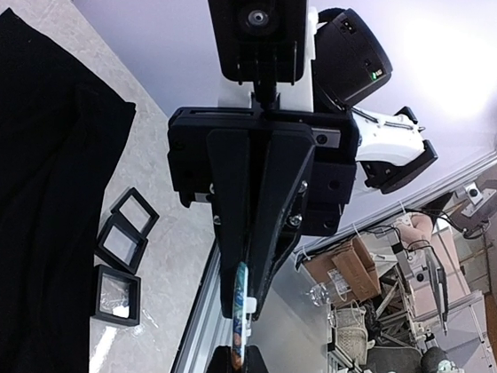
Query: Please find the distance between the garment @ (37, 129) and the gripper's fingertips.
Result: 16.9 in, roughly.
